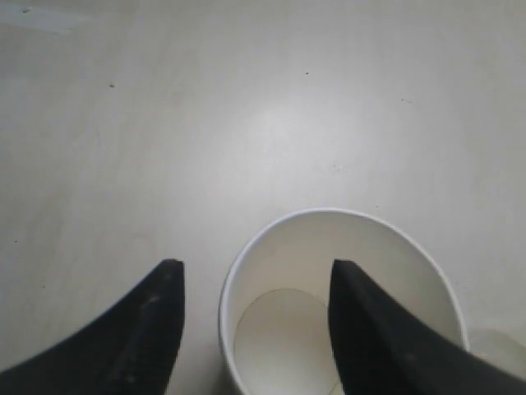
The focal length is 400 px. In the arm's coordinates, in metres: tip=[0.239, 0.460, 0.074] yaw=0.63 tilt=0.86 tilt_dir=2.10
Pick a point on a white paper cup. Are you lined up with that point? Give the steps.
White paper cup: at (288, 329)
Spot straight below the gripper: (236, 330)
Offset right in the picture ≈ 0.025 m
Offset up in the picture ≈ 0.002 m
Picture right, in the arm's axes = (cos(yaw), sin(yaw)) = (cos(0.63), sin(0.63)) = (0.808, 0.589)
Picture up, in the arm's axes = (-sin(yaw), cos(yaw)) = (-0.589, 0.808)
Move = offset right × picture right + offset up × picture up = 0.025 × (0.808, 0.589) + 0.002 × (-0.589, 0.808) = (0.019, 0.016) m
Goal = tip + move = (0.239, 0.460) + (0.019, 0.016) = (0.258, 0.476) m
Distance to move = √(0.019² + 0.016²) = 0.025 m
Lined up (within 0.02 m)? 0.025 ≥ 0.02, so no
